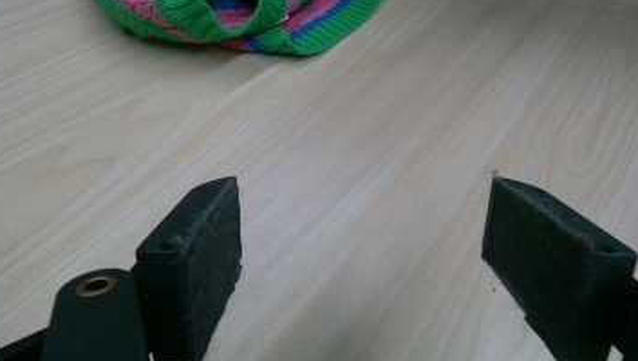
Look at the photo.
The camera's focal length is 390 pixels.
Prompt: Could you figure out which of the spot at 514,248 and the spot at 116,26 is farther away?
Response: The spot at 116,26.

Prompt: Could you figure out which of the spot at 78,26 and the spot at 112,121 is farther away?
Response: The spot at 78,26.

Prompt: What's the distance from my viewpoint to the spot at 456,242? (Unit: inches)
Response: 6.3 inches.

